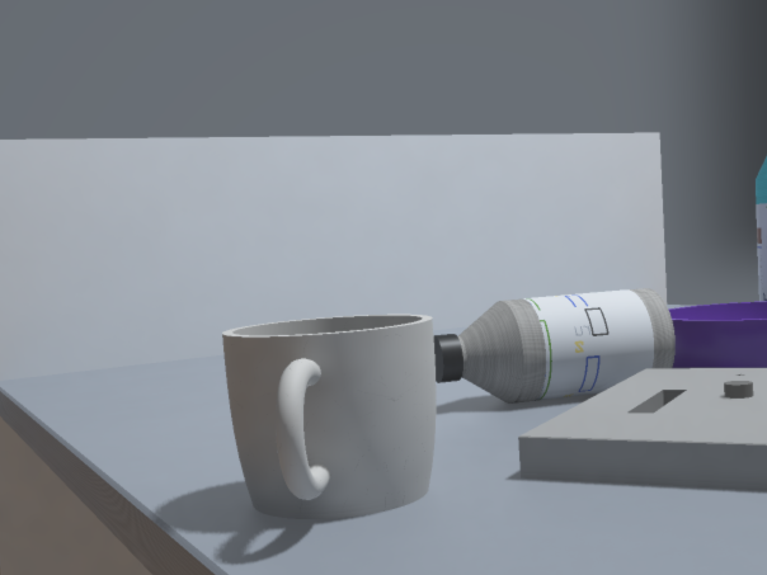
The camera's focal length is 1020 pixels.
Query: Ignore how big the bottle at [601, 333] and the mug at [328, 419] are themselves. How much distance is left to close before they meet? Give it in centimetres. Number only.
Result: 14.6
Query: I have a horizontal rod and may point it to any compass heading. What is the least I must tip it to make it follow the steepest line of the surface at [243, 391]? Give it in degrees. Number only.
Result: 88
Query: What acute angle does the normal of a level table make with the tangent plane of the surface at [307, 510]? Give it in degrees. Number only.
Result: 13
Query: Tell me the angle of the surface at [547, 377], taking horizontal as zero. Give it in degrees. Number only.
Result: 63
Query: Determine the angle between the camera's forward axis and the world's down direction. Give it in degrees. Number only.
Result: 87
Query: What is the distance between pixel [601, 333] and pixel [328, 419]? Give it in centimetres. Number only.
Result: 28.1
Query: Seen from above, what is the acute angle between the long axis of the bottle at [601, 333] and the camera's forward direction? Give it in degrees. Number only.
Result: 76
